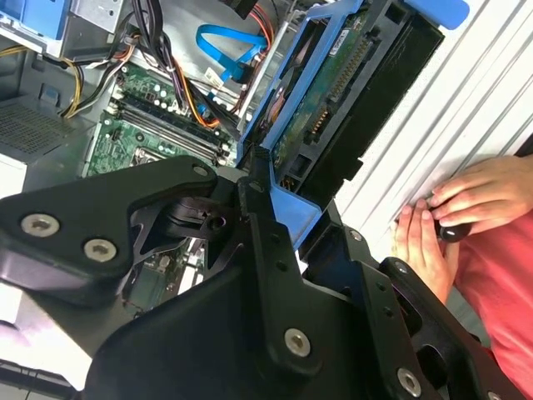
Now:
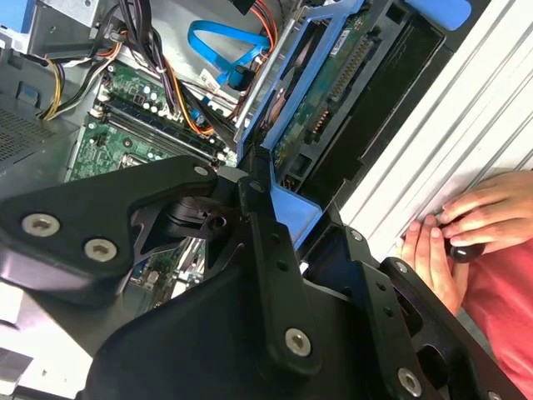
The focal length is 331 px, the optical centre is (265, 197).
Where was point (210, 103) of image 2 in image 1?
[214, 99]
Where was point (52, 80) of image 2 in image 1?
[72, 81]
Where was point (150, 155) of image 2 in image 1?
[160, 148]
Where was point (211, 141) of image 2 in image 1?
[216, 133]
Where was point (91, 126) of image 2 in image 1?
[106, 122]
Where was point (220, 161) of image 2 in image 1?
[224, 151]
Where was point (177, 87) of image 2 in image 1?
[185, 84]
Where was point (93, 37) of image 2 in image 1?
[111, 42]
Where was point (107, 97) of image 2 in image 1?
[121, 95]
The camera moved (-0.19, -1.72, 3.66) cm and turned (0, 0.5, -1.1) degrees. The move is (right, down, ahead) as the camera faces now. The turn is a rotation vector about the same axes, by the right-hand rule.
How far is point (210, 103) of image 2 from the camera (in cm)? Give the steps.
Same point in image 1: (214, 99)
Lens distortion: small
Corrected for the turn = (214, 99) rotated by (0, -0.5, 1.1) degrees = (213, 98)
Shift in y = 98 - 103 = -5 px, too small to triangulate
Depth by eye: about 34.3 cm
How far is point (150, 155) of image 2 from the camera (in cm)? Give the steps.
Same point in image 1: (160, 148)
Lens distortion: small
Corrected for the turn = (160, 148) rotated by (0, -0.5, 1.1) degrees = (158, 146)
Shift in y = 146 - 155 = -9 px, too small to triangulate
Depth by eye: about 40.0 cm
